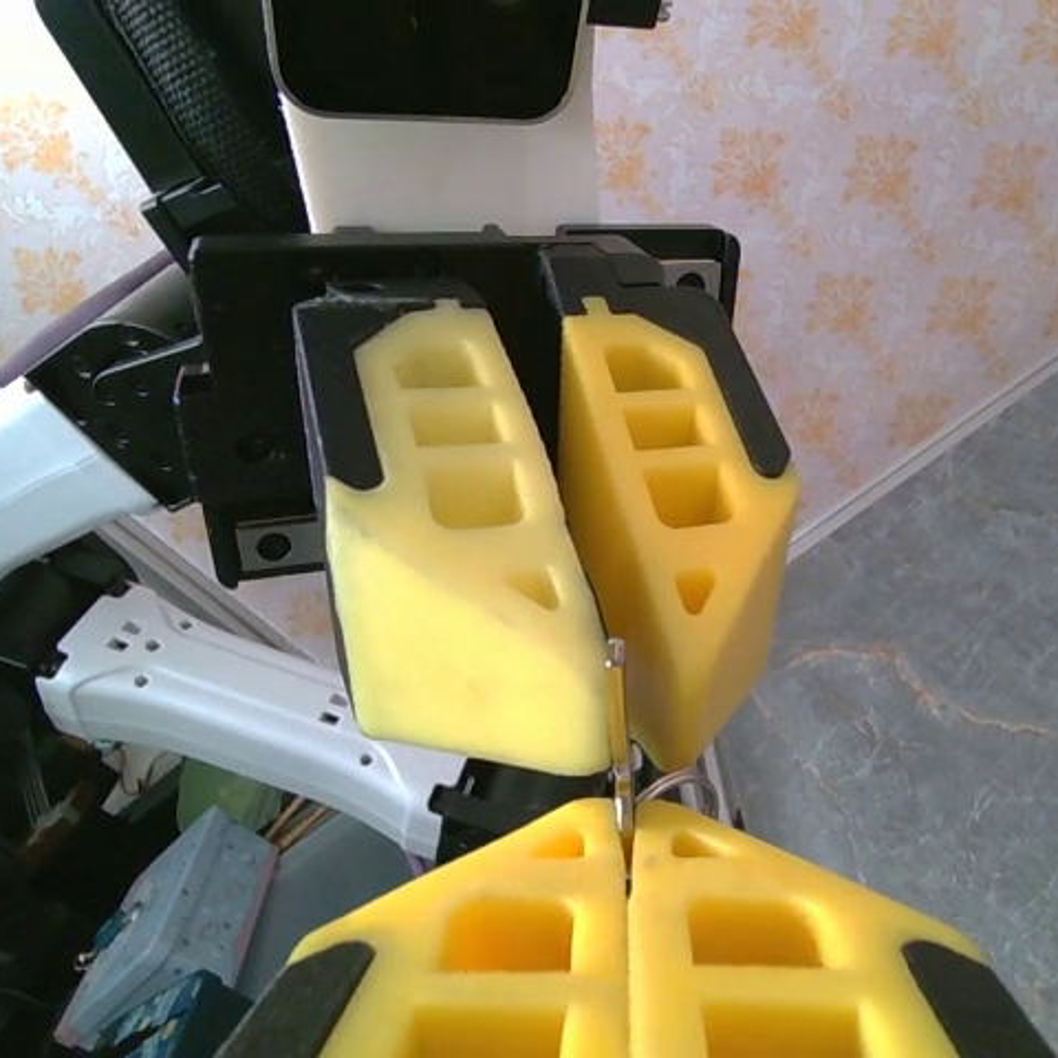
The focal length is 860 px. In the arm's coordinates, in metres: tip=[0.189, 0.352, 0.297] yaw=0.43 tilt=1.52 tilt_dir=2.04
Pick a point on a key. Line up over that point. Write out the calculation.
Key: pixel (620, 726)
Where the gripper would land: (638, 846)
Error right in the image ≈ 0.007 m (measured in the arm's xy plane; from this camera angle, the point appears left of the landing spot)
Error up in the image ≈ 0.005 m
Image right, in the arm's axes = (cos(yaw), sin(yaw)) = (cos(0.43), sin(0.43)) = (0.909, 0.417)
Image up, in the arm's axes = (-sin(yaw), cos(yaw)) = (-0.417, 0.909)
Move = error right · image right + error up · image up = 0.007 · (0.909, 0.417) + 0.005 · (-0.417, 0.909) = (0.004, 0.007) m
New position = tip + move = (0.189, 0.352) + (0.004, 0.007) = (0.193, 0.359) m
Distance to move = √(0.004² + 0.007²) = 0.008 m
Lined up before the move (within 0.02 m)? 0.008 < 0.02, so yes
